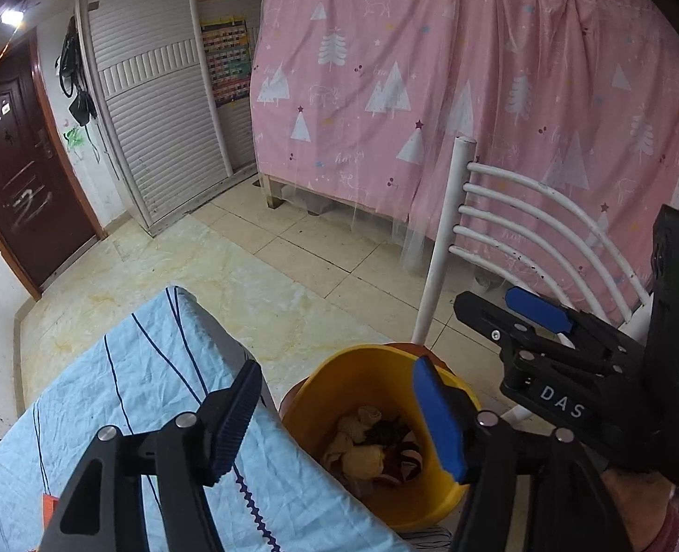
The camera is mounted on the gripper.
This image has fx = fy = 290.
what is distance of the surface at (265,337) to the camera Roughly 1.116 m.
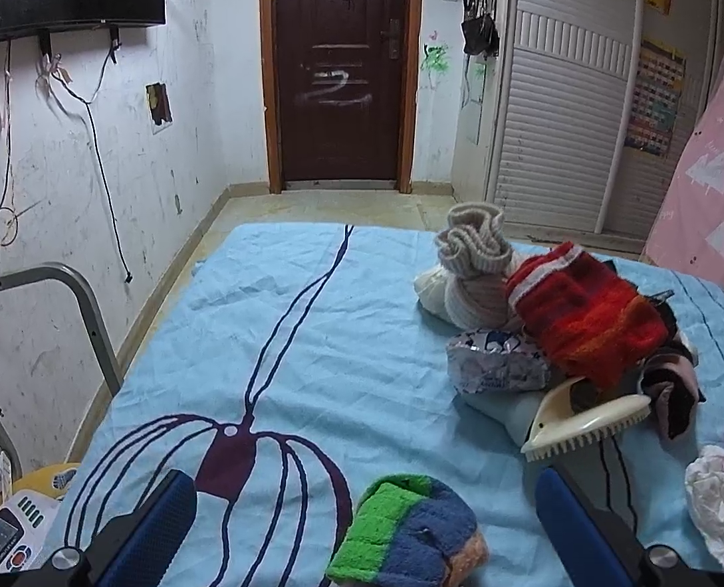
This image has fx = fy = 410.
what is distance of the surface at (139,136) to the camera Roughly 1.342 m.
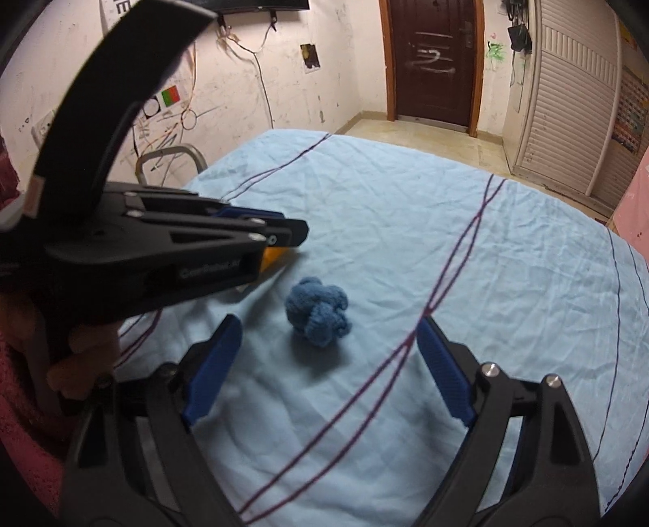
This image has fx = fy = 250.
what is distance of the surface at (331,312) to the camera Roughly 0.109 m.
